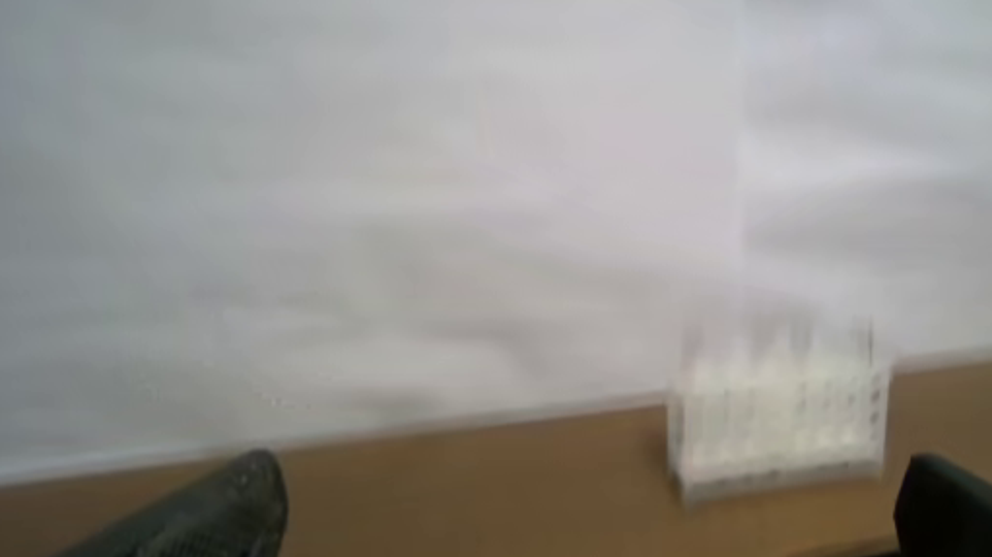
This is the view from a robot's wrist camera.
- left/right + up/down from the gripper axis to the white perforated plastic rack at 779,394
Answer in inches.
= right by 5.2 and down by 9.7
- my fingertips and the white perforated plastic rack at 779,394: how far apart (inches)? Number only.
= 17.4
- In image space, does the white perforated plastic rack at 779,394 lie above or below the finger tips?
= above
